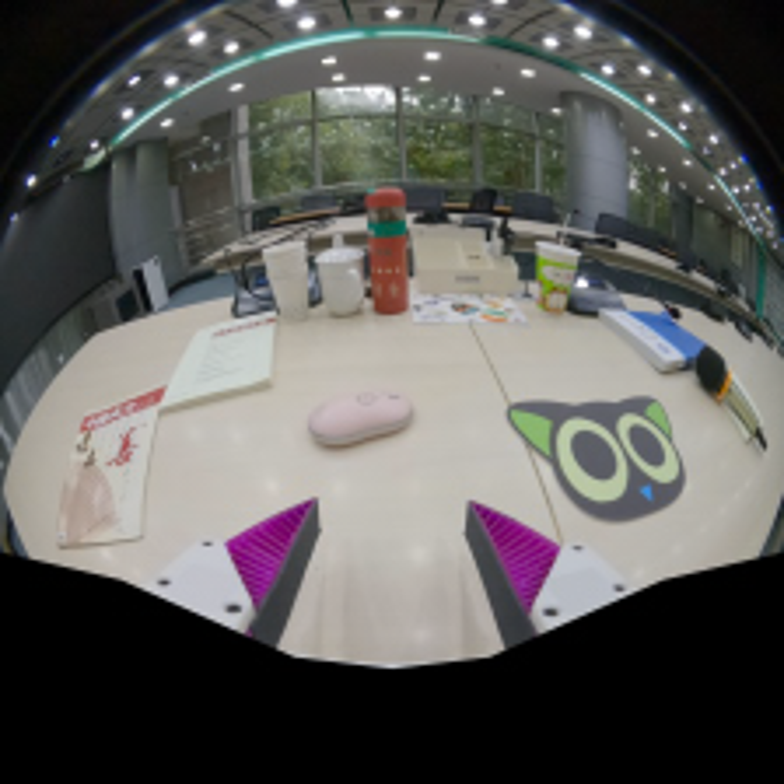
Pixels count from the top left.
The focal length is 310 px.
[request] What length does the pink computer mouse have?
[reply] 98 mm
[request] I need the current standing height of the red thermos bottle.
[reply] 206 mm
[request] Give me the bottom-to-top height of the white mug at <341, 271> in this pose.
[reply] 110 mm
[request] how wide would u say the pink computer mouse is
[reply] 40 mm
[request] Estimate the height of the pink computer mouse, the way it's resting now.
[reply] 30 mm
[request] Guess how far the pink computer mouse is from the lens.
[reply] 291 mm
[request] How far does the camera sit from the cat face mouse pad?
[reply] 248 mm
